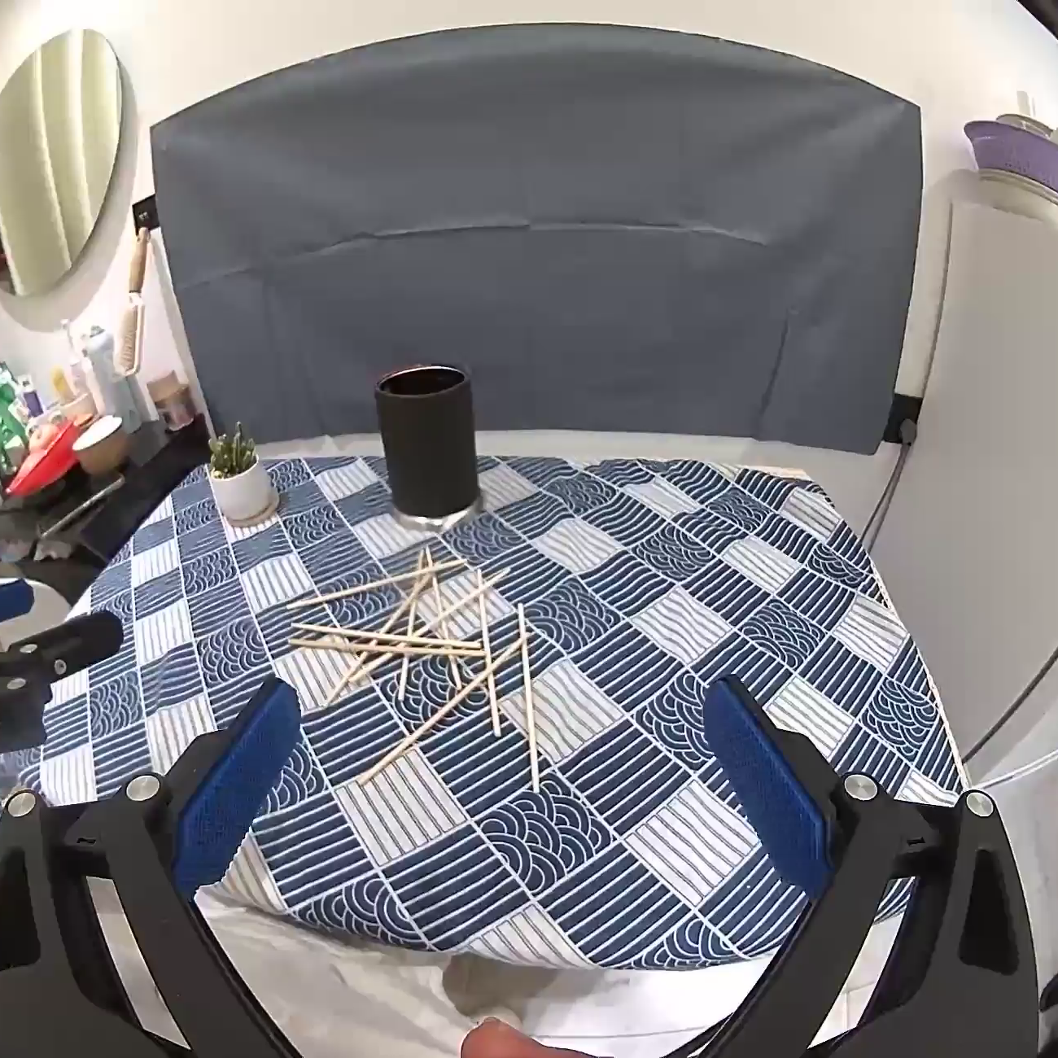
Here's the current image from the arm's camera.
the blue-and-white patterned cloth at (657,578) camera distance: 49.1 centimetres
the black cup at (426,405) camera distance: 49.3 centimetres
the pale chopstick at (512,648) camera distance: 42.2 centimetres
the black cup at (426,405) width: 10.1 centimetres
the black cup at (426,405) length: 18.2 centimetres
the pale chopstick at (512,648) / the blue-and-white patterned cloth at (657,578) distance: 17.4 centimetres
